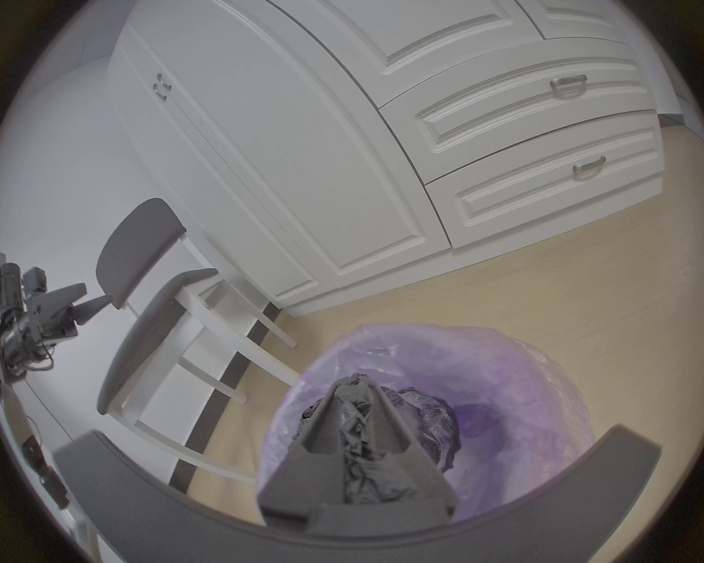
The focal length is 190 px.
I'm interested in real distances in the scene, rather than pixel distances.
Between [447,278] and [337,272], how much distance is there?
1.119ft

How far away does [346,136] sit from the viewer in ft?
1.114

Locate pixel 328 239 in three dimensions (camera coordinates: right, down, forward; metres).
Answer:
(-0.066, -0.122, 0.543)

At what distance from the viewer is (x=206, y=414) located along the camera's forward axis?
2.010 feet

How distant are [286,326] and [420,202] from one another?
821 mm

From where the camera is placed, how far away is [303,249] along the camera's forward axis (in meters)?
0.594

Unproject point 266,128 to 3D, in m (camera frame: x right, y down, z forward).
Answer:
(-0.203, -0.365, 0.354)

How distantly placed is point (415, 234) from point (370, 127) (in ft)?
0.875

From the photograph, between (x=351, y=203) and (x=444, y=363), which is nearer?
(x=444, y=363)

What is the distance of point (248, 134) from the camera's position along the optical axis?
0.369 m

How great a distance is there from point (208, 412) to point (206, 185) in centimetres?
93.9

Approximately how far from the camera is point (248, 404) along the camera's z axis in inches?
24.83

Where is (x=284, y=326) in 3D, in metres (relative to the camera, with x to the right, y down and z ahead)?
(-0.343, 0.230, 0.932)

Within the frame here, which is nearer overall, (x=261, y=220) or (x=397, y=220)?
(x=397, y=220)

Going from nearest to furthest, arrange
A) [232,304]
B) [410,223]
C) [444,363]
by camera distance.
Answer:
[444,363]
[410,223]
[232,304]

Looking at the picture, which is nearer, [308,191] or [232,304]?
[308,191]

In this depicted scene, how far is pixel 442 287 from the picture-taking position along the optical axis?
497mm

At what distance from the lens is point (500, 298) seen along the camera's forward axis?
0.360m

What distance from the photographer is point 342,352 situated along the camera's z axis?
19.1cm

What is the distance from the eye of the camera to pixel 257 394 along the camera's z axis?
2.133 feet

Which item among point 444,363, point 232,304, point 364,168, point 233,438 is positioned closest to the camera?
point 444,363

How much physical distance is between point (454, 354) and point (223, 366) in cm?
101.2

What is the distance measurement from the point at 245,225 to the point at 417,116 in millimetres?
584
